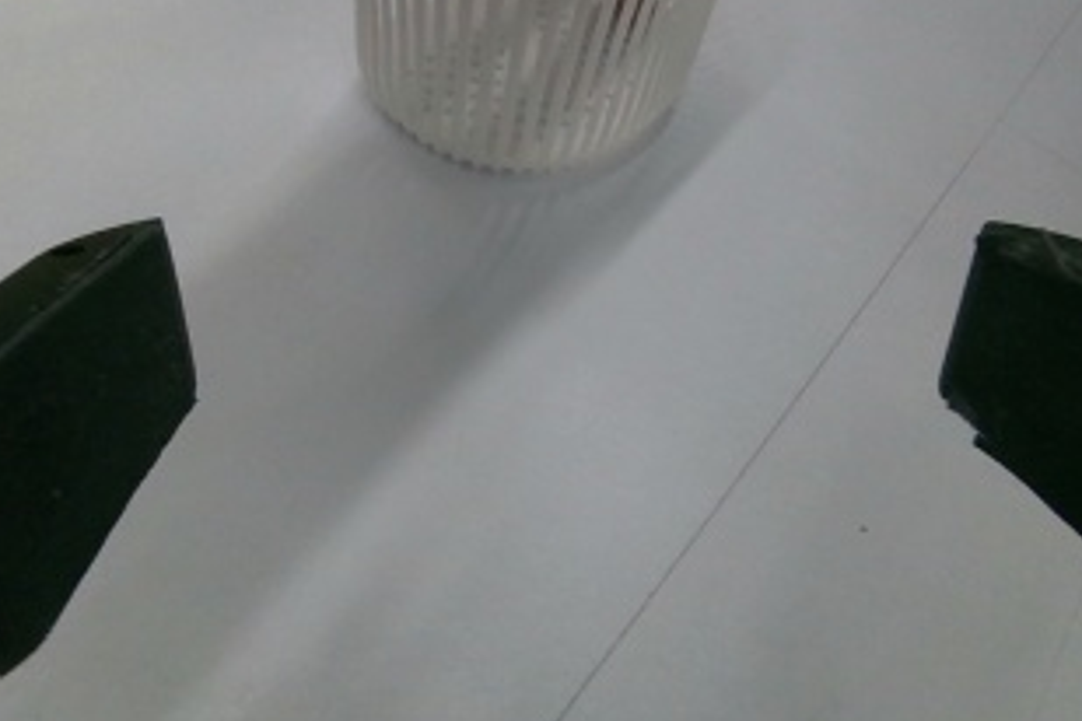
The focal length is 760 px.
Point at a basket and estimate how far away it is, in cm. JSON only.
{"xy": [530, 22], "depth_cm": 19.6}
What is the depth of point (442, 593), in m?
0.186
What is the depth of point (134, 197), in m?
0.230
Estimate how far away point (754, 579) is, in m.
0.200
